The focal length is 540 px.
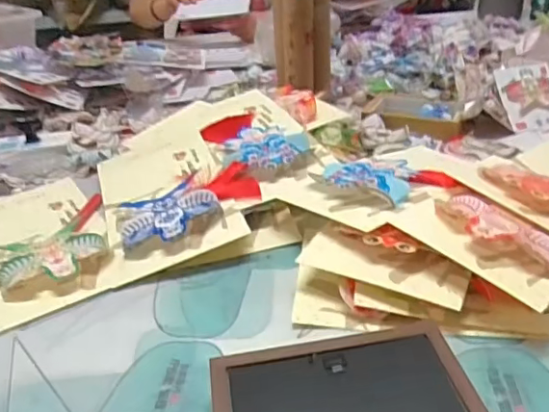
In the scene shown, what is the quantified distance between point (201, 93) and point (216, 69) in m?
0.152

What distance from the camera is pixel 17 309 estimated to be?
1.976 feet

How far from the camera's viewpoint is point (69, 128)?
1.036 m

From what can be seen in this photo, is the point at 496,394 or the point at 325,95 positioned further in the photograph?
the point at 325,95

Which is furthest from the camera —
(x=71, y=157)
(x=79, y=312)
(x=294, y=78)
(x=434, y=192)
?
(x=294, y=78)

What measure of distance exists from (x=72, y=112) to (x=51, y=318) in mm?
618

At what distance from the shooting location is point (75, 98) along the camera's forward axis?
1121mm

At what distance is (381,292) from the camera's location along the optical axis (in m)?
0.559

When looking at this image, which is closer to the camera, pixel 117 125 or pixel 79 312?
pixel 79 312

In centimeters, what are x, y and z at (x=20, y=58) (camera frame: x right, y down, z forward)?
(-53.0, -30.9, 113.1)

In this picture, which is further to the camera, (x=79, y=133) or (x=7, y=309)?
(x=79, y=133)

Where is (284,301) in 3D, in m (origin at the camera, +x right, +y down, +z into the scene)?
(0.011, 0.105, 0.590)

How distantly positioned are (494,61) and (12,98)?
0.985m

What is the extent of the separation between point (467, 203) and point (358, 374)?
271 mm

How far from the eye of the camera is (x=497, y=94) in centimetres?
102.7

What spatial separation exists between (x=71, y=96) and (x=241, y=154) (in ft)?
1.697

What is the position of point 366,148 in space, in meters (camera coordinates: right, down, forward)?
(0.152, -0.095, 0.897)

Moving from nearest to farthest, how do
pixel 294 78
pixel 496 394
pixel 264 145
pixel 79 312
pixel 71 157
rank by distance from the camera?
pixel 496 394, pixel 79 312, pixel 264 145, pixel 71 157, pixel 294 78

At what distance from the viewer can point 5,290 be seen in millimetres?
638

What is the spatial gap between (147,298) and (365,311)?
0.797 feet

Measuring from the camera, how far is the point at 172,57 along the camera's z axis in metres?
1.308

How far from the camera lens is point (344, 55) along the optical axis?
1359 millimetres

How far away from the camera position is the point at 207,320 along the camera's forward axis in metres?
0.579
